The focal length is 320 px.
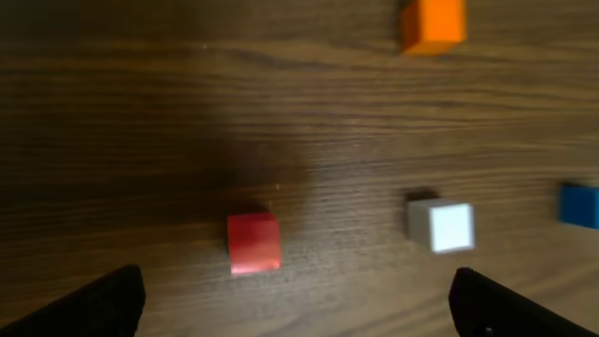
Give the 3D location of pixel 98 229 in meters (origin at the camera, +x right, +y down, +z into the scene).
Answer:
(-0.110, 0.033, 0.171)

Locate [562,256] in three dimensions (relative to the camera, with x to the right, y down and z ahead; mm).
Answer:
(196, 66, 238)

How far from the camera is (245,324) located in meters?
0.19

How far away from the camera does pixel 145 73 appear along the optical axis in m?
0.17

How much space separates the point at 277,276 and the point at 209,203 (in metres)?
0.06

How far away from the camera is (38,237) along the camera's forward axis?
0.543 ft

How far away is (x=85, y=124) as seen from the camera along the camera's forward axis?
169 mm

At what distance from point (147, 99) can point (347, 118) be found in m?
0.12

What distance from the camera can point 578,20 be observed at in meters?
0.24

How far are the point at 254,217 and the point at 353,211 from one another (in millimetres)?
65

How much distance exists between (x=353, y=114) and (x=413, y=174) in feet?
0.19

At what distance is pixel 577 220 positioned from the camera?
0.22 m

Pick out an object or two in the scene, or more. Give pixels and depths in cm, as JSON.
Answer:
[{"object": "red cube", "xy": [253, 243], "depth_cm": 16.3}]

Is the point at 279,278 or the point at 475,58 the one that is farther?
the point at 475,58

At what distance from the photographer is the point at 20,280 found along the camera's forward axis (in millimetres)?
164

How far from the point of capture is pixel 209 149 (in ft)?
0.60

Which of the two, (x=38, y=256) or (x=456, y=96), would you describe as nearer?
(x=38, y=256)

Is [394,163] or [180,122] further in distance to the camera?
[394,163]
